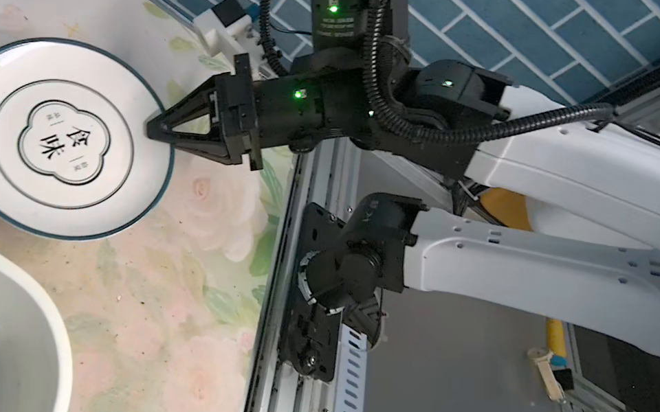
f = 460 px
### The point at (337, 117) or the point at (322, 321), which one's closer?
the point at (337, 117)

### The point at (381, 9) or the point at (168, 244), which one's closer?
the point at (381, 9)

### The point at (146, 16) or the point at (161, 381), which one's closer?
the point at (161, 381)

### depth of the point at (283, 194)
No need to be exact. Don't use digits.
sixty centimetres

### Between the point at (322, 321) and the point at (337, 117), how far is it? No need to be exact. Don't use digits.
twenty-four centimetres

